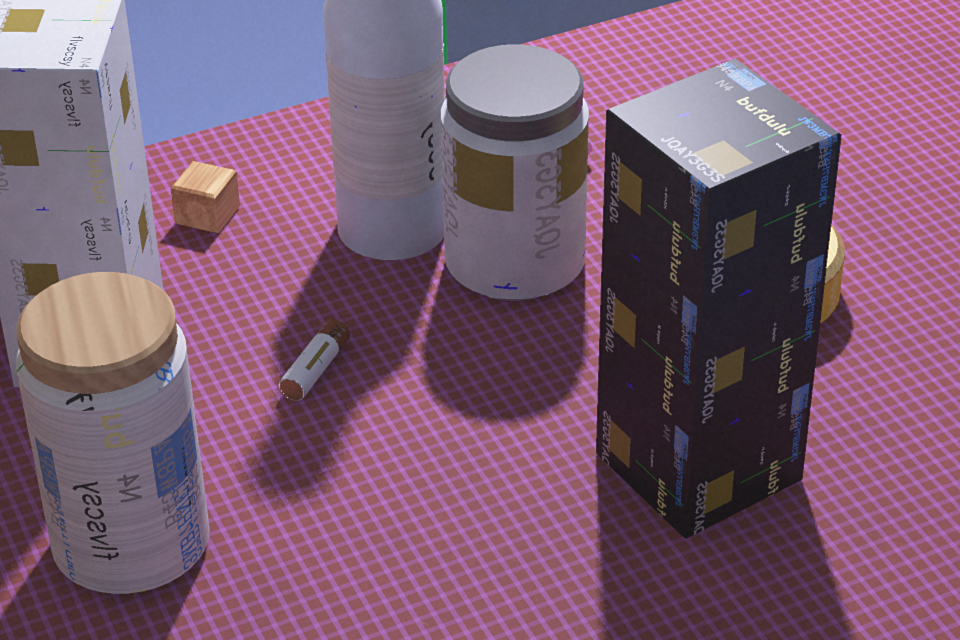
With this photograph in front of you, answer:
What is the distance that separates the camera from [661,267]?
934mm

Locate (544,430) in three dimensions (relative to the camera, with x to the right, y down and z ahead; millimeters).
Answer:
(31, 54, 1065)

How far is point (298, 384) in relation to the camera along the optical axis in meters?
1.07

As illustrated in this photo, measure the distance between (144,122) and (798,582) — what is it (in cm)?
161.4

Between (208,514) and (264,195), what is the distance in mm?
250

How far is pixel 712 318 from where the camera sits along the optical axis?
92.7 cm

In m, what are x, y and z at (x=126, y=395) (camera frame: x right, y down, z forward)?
(-0.147, 0.031, 0.910)

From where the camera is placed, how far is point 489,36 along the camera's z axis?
2604 mm

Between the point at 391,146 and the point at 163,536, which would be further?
the point at 391,146

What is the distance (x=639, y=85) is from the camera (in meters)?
1.29

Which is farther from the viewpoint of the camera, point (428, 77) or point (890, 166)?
point (890, 166)

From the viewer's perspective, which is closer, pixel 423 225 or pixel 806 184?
pixel 806 184

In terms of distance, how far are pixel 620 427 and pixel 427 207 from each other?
0.20 m

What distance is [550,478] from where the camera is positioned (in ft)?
3.41

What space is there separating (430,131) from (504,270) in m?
0.08

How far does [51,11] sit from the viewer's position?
1.01 metres

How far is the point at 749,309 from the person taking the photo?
0.94 metres
